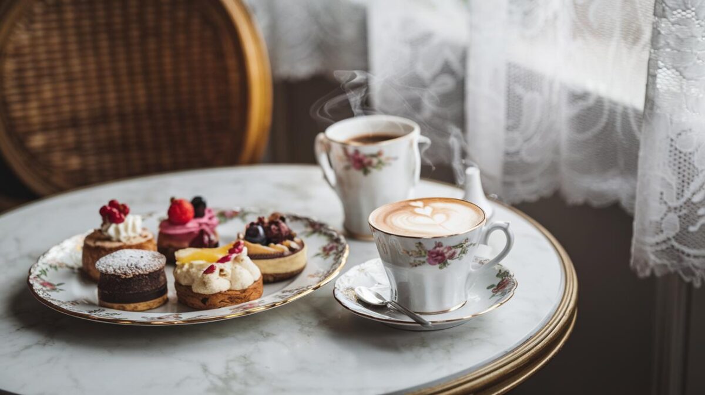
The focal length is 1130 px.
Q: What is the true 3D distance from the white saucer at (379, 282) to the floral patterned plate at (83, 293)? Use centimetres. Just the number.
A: 25.2
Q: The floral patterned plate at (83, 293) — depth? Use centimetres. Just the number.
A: 95.7
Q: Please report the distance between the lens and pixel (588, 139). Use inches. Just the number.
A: 45.6
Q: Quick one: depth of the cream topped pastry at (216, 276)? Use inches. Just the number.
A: 35.9
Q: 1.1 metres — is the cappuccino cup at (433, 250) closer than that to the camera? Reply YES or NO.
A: YES
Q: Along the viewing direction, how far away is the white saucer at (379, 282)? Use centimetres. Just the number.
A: 92.7
